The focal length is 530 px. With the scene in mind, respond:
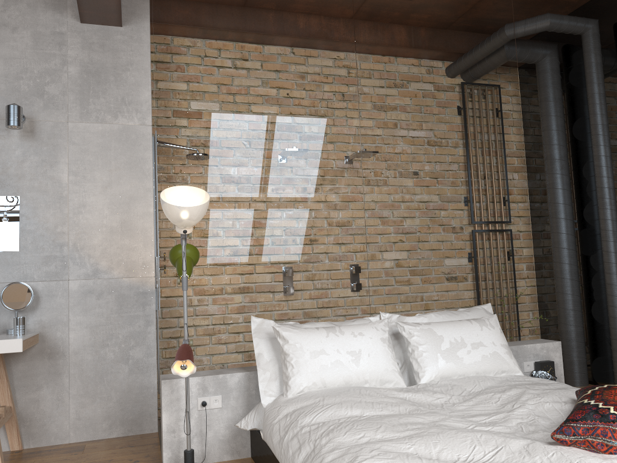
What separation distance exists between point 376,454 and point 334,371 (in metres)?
1.01

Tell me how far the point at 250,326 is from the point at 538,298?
130 inches

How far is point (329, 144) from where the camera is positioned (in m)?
3.74

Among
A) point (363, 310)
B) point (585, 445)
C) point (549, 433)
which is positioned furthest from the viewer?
point (363, 310)

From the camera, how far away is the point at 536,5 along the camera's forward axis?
4.75 meters

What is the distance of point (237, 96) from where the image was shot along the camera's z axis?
3.57m

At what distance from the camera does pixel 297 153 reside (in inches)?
144

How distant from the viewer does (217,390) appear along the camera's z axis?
314 centimetres

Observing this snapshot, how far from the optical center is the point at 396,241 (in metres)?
3.82

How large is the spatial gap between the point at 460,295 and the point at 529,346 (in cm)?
60

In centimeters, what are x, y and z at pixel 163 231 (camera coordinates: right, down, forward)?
(-91, 0, 334)

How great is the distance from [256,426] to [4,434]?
183 cm

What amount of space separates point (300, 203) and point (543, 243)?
2927mm

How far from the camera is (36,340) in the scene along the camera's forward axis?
140 inches

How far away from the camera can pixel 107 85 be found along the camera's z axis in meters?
3.94

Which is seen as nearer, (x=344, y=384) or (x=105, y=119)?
(x=344, y=384)

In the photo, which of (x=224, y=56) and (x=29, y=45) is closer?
(x=224, y=56)

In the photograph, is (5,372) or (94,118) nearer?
(5,372)

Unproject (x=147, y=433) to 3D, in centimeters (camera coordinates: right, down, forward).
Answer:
(-114, 143, 377)

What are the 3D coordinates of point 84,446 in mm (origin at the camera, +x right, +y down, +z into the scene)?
(-1485, 1421, 3536)

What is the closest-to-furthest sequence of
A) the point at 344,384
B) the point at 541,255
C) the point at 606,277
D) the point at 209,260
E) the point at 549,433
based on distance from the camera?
the point at 549,433
the point at 344,384
the point at 209,260
the point at 606,277
the point at 541,255

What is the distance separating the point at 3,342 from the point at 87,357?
717mm

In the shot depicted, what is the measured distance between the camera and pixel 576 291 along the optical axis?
4703 mm
